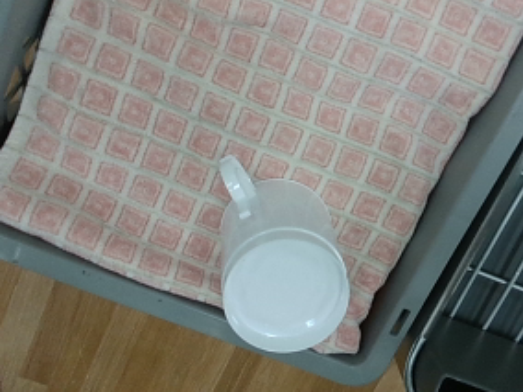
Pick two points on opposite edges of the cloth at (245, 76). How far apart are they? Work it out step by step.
Physical size ≈ 25.3 cm
Edges: (53, 3), (449, 154)
Apparent size = √((449 − 53)² + (154 − 3)²) = 424 px
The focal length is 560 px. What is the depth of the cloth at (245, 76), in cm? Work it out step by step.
Depth = focal length × physical size ÷ apparent size = 560 × 25.3 ÷ 424 = 33.4 cm
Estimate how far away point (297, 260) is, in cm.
28.4
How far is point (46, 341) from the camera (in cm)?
48.4
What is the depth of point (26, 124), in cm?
33.9
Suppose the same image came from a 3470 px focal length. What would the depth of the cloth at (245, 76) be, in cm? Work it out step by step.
Depth = focal length × physical size ÷ apparent size = 3470 × 25.3 ÷ 424 = 207.1 cm
